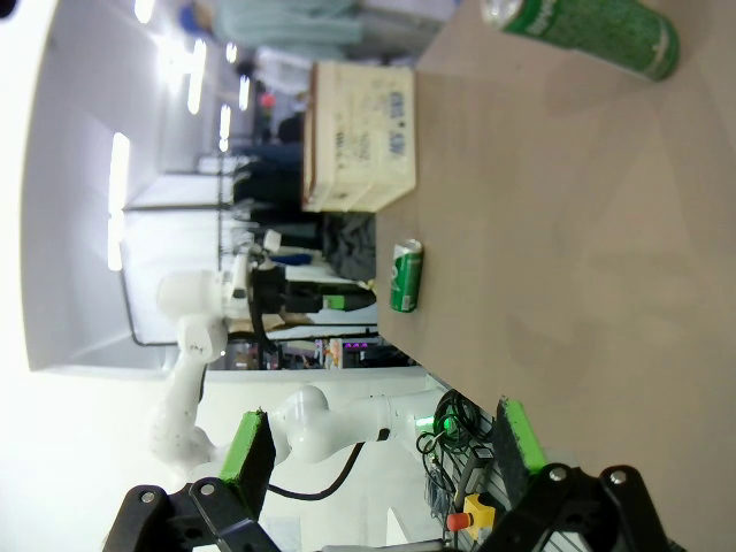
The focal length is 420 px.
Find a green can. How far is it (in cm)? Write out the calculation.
Location: (407, 252)
Edge pixels: (402, 312), (410, 240)
Span in the image = √((410 - 402)² + (312 - 240)²) = 72 px
Real span ≈ 14.2 cm
Depth = focal length · real span / span in the image = 420 · 14.2 / 72 = 82.8 cm
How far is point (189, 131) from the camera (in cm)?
319.5
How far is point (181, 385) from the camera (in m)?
0.718
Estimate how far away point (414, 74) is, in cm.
78.6
